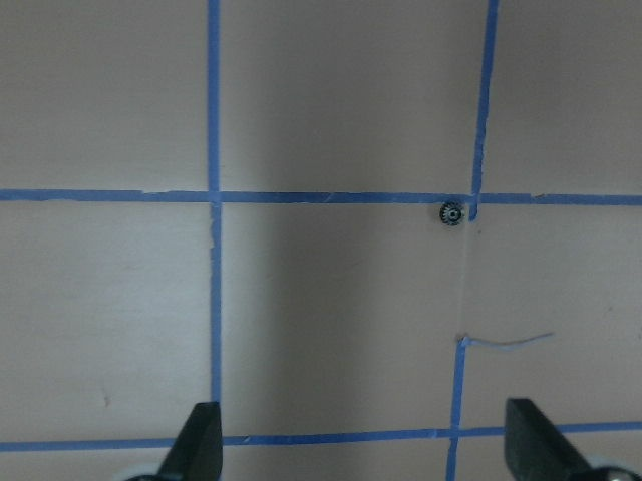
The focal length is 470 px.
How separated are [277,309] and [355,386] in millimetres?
99

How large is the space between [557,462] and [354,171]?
0.29 metres

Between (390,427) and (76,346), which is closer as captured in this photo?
(76,346)

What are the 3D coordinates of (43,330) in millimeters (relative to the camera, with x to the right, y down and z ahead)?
(-232, 73, 384)

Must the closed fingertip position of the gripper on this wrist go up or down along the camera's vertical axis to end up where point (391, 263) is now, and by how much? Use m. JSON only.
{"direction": "up", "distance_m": 0.040}

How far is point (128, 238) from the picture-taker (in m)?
0.38

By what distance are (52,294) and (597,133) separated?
469 millimetres

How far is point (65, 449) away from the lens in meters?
0.40

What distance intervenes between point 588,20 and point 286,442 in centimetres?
43.6

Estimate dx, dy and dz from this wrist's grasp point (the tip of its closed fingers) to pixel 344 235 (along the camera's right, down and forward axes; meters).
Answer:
(0.005, -0.063, 0.227)

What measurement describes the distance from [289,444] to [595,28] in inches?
17.12

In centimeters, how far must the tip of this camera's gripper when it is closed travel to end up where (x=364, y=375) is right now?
25.6

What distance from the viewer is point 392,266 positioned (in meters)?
0.39

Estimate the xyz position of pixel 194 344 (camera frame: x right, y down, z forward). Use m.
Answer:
(-0.110, 0.086, 0.394)

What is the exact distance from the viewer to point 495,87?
376 mm

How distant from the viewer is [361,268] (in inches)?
15.46

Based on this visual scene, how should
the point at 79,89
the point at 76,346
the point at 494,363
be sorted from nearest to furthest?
the point at 79,89 → the point at 76,346 → the point at 494,363

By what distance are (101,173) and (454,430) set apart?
375 mm

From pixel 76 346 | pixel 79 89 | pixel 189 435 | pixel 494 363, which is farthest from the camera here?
pixel 494 363

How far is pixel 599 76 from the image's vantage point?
0.38 metres

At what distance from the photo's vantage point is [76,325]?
1.263 ft

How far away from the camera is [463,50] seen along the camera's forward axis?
1.212 ft

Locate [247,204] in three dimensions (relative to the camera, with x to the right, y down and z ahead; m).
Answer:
(-0.062, -0.031, 0.378)

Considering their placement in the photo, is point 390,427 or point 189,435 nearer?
point 189,435

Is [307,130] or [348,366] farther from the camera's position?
[348,366]

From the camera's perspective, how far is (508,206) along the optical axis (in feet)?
1.29

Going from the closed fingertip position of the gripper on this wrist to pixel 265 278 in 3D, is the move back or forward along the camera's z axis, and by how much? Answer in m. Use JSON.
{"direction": "forward", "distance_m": 0.228}
